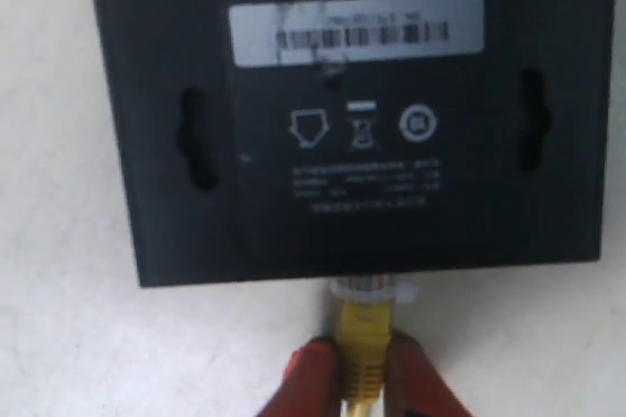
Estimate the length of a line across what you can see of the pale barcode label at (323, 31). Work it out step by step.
Physical size ≈ 3.8 cm
Opposite edges: (232, 37), (483, 23)
Size in pixels = √((483 − 232)² + (37 − 23)²) = 251 px
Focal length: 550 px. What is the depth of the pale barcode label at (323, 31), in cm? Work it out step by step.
Distance from the camera = focal length × physical size / size in pixels = 550 × 3.8 / 251 = 8.3 cm
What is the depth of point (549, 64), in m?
0.09
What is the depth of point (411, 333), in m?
0.13
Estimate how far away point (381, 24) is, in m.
0.08
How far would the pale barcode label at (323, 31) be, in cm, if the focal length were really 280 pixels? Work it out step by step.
Distance from the camera = focal length × physical size / size in pixels = 280 × 3.8 / 251 = 4.2 cm
